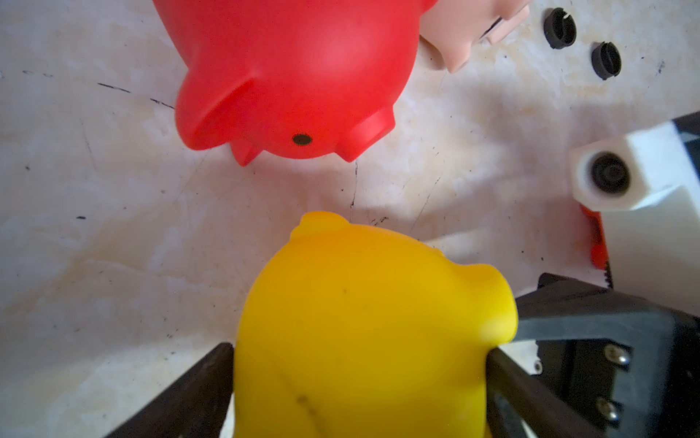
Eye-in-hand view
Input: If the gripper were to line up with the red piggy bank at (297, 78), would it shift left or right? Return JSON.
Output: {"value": "left"}
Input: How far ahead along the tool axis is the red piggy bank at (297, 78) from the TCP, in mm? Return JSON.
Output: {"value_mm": 26}
